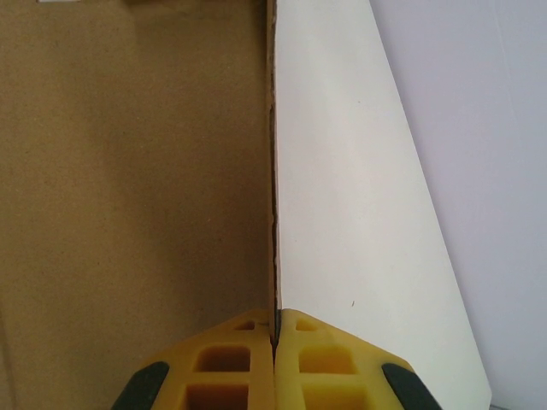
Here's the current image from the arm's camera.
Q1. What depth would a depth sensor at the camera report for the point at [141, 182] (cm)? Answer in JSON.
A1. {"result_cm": 18.4}

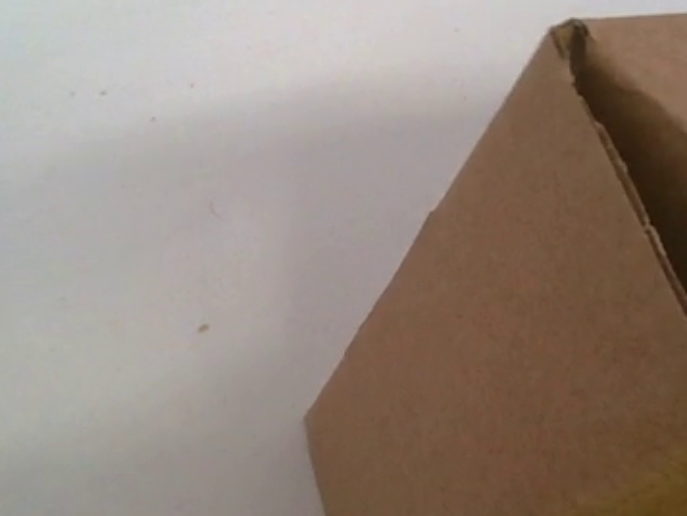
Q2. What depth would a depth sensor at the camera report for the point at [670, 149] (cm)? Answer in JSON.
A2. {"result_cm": 7.1}

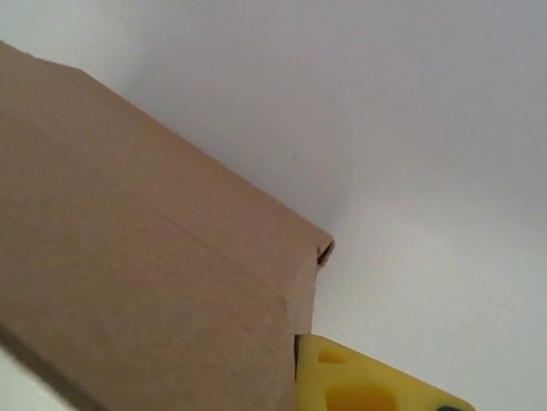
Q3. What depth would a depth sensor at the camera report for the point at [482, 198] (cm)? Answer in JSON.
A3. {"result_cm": 22.3}

